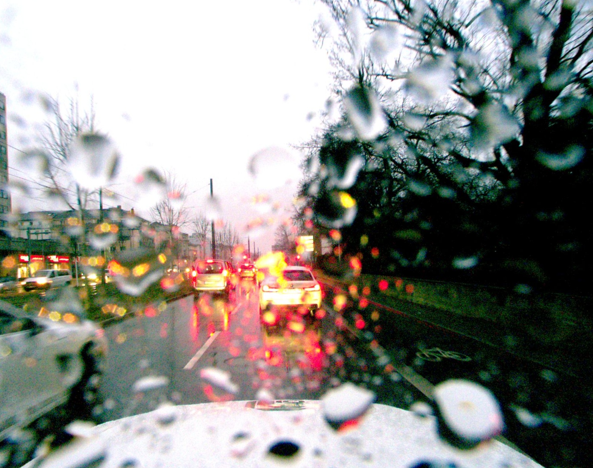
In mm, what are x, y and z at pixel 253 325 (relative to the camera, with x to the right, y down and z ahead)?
(-1184, 2465, 9677)

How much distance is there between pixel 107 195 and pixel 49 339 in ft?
28.6

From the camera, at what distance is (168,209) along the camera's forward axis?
69.2ft

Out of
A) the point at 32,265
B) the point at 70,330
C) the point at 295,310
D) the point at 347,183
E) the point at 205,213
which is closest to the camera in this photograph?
the point at 70,330

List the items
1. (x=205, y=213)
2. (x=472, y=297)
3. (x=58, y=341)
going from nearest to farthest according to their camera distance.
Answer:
1. (x=58, y=341)
2. (x=472, y=297)
3. (x=205, y=213)

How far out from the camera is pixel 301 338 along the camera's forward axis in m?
9.76

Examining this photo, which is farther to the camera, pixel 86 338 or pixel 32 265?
pixel 32 265

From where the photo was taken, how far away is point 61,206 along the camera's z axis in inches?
428

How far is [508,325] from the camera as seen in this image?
24.6 feet

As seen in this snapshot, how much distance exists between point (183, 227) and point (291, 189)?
32801 millimetres

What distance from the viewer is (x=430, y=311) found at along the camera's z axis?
1125 centimetres

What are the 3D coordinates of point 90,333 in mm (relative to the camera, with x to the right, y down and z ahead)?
(-2099, 1001, 3508)

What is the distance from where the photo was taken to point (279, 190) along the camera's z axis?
53021mm

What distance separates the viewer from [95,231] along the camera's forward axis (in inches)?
1834

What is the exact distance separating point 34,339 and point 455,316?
897 cm

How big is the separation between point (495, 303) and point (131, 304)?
37.1 feet

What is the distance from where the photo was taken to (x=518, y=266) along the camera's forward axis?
32.3 feet

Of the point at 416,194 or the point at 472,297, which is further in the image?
the point at 416,194

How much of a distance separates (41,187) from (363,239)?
17.7m

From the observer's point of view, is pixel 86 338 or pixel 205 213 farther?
pixel 205 213

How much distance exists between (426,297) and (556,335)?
5.24 metres

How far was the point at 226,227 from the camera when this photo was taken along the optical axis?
41.5 m

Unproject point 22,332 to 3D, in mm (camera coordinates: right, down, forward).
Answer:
(-2344, 828, 2901)
